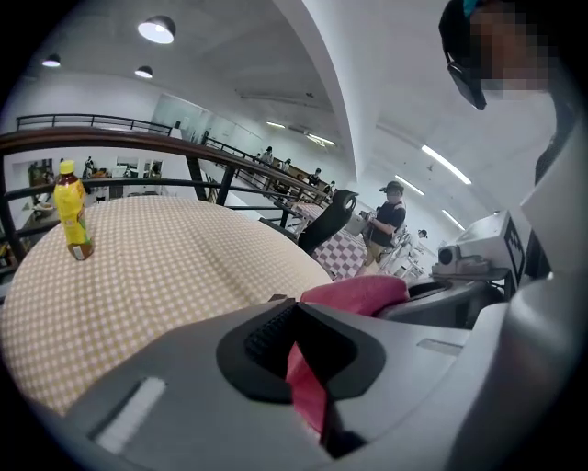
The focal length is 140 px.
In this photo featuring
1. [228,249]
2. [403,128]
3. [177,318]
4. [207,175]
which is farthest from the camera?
[207,175]

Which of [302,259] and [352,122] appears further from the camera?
[352,122]

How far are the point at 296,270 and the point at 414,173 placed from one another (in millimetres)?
6954

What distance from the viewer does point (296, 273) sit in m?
0.516

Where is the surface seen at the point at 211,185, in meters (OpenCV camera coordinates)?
(-0.575, -0.346, 0.863)

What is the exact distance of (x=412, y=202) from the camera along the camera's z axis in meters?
5.138

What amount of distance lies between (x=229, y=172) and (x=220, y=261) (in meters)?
0.815

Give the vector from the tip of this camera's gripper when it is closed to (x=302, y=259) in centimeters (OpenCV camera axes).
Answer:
(3.2, 6.1, 51.4)

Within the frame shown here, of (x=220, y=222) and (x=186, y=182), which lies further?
(x=186, y=182)

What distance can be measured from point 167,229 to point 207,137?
24.699ft

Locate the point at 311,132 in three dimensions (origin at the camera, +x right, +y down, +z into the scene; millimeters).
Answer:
(872, -4993, 5840)

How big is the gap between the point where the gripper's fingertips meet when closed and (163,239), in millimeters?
443

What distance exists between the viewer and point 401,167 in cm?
477.0

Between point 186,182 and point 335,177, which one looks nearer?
point 186,182

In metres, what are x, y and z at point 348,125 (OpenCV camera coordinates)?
(0.902, -1.801, 1.862)

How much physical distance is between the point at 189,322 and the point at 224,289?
0.381 ft

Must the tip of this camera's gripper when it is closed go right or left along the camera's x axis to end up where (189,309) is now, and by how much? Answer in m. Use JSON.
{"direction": "left", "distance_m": 0.222}

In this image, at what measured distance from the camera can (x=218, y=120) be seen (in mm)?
5095

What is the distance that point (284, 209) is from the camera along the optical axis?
4.551ft

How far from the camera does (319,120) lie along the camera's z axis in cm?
458.5

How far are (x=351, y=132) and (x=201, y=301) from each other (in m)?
3.025

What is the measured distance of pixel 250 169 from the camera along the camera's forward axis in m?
1.043

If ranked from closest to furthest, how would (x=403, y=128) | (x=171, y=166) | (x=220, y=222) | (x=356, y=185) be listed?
(x=220, y=222) < (x=403, y=128) < (x=171, y=166) < (x=356, y=185)

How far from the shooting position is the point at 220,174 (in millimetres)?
4638

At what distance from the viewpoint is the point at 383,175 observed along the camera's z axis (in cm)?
574.6

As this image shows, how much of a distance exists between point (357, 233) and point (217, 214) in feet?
5.778

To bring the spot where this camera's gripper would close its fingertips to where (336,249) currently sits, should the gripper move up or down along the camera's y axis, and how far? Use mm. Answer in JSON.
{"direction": "down", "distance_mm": 119}
